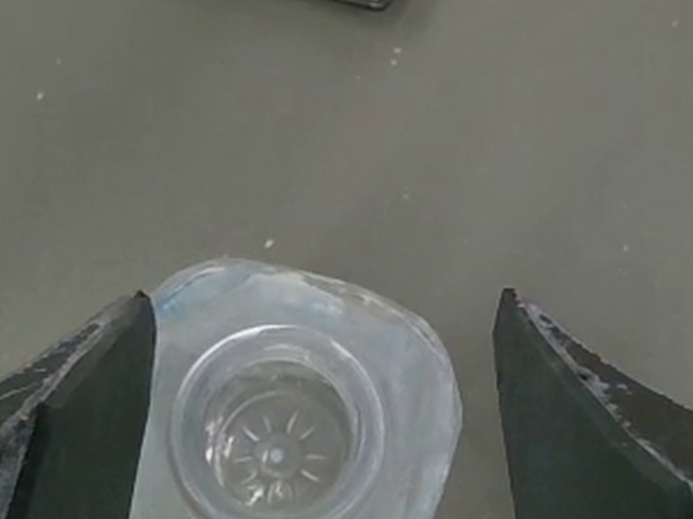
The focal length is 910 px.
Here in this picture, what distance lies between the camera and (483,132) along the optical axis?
33.3 centimetres

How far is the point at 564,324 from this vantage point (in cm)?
31.7

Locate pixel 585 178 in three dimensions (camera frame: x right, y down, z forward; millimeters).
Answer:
(87, -30, 329)

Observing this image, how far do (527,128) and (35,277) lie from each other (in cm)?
18.6

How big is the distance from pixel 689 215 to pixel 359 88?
0.129 metres

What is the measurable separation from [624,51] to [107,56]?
19.8 cm

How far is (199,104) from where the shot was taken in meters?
0.336

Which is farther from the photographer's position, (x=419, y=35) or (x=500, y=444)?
(x=419, y=35)

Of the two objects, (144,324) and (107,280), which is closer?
(144,324)

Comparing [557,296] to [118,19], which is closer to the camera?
[557,296]

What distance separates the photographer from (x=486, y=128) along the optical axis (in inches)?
13.13

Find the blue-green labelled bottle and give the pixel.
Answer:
[280,453]

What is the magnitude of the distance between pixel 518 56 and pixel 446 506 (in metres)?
0.166

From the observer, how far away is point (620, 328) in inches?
12.47

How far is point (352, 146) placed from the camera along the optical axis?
0.332 metres

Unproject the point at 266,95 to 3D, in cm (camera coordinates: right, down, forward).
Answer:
(-3.0, -6.2, 33.7)

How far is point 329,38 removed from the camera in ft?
1.122

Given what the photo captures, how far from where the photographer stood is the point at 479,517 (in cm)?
30.3
